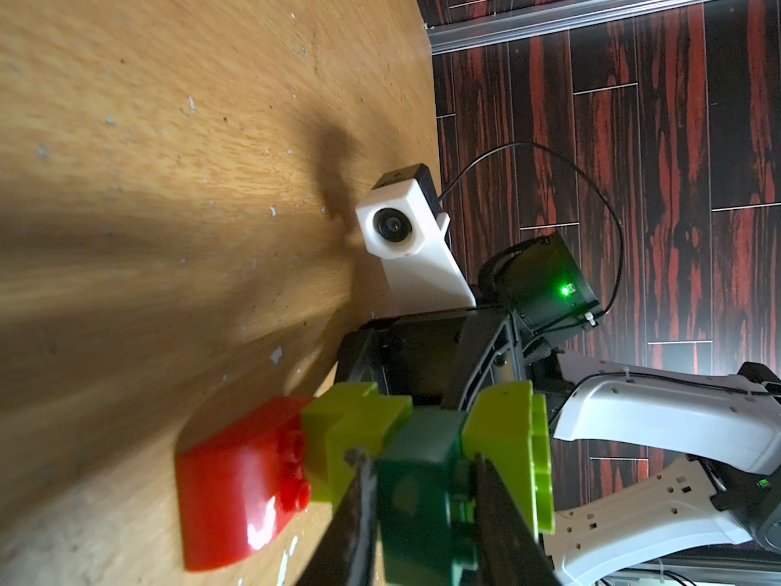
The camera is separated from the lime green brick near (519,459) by 10.0 cm.
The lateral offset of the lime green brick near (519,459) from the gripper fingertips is 2.9 cm right.
